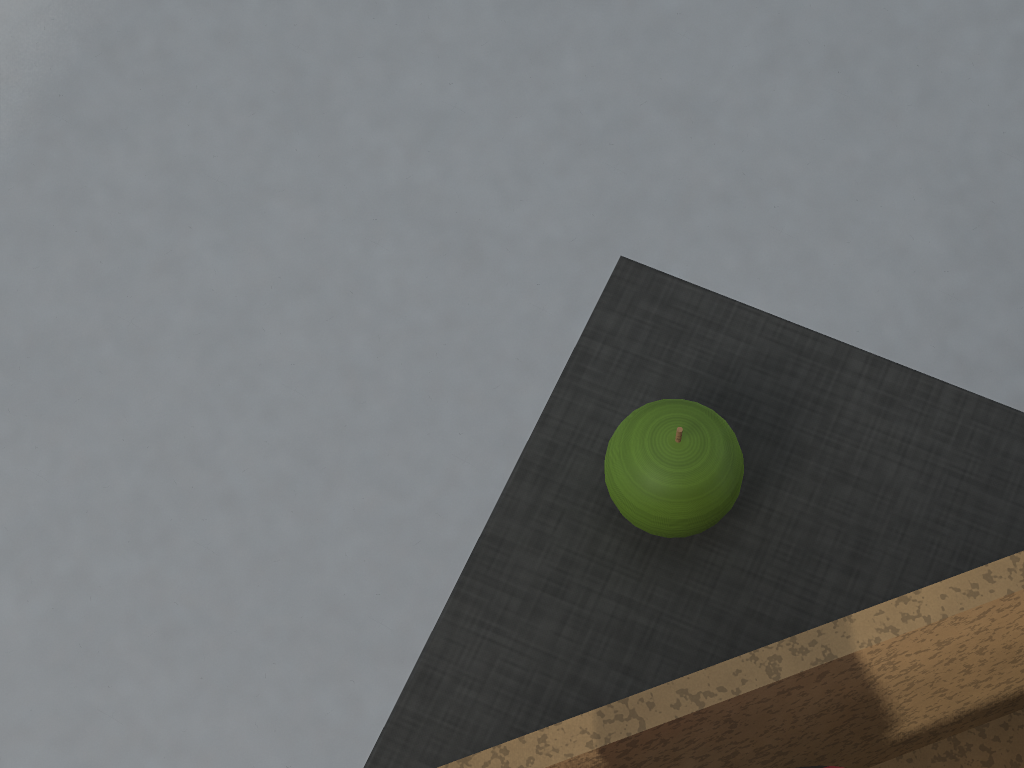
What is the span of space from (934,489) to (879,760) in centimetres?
13.2

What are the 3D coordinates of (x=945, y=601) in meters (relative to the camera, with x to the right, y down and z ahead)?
(0.152, 0.076, 0.785)

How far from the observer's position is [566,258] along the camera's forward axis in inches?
72.87

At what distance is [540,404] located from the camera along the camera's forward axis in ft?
5.869

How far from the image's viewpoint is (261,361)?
1.807 meters

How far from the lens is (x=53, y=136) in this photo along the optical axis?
6.254 feet

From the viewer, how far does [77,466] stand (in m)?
1.764

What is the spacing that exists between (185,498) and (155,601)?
8.8 cm

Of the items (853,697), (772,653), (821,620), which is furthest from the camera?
(821,620)

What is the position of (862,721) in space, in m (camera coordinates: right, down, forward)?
(0.135, 0.130, 0.861)

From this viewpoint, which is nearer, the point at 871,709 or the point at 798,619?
the point at 871,709

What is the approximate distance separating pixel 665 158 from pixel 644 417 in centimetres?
96.9

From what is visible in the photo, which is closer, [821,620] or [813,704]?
[813,704]

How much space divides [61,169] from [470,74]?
358 mm

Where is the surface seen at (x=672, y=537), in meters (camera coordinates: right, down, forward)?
(0.069, 0.066, 0.962)

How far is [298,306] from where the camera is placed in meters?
1.830

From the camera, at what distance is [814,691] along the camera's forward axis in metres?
0.800

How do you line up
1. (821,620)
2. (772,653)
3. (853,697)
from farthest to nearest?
(821,620) → (853,697) → (772,653)

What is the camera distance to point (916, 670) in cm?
82.7

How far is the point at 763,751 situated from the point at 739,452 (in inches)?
6.13

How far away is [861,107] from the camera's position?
192.0 cm

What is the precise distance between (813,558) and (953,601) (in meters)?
0.193
